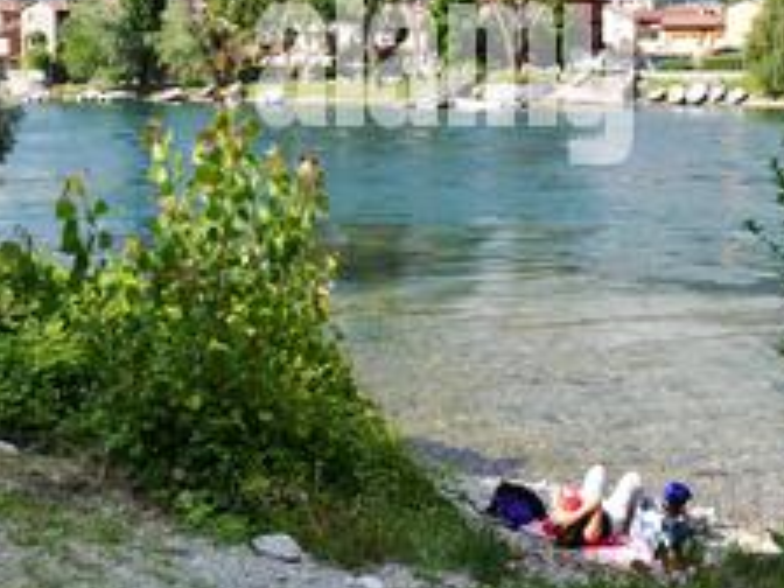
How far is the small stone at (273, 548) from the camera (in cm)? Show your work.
Opposite edges: (250, 542), (304, 557)
Physical size: about 28.3 cm
Size in pixels = sqrt((304 - 250)^2 + (557 - 542)^2) = 56 px
Focal length: about 1350 px
Distance = focal length * physical size / size in pixels = 1350 * 28.3 / 56 = 682.2 cm
